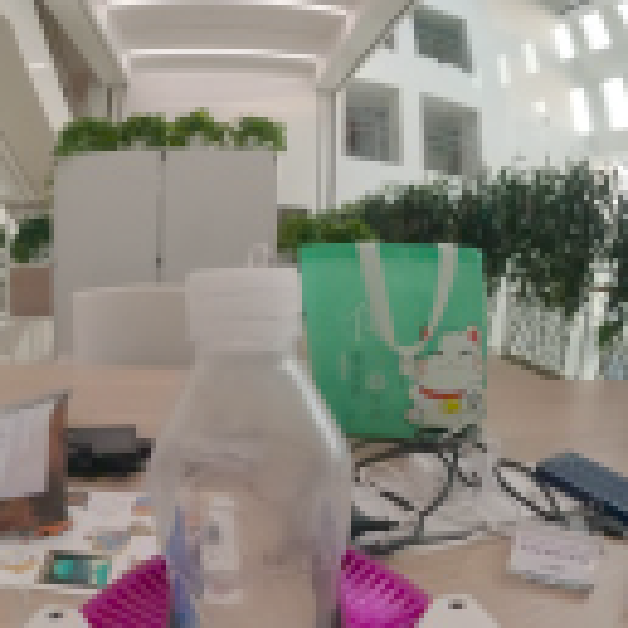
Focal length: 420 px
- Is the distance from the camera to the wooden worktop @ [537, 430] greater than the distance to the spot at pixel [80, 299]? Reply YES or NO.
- NO.
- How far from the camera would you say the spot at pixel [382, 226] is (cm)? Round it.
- 459 centimetres.
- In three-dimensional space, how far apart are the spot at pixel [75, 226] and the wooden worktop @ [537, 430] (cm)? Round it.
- 282 centimetres.
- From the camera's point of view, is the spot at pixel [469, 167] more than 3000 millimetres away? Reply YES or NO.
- YES.
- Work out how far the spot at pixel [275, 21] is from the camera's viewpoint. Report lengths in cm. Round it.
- 576 centimetres.
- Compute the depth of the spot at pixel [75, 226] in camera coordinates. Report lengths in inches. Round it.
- 98 inches.
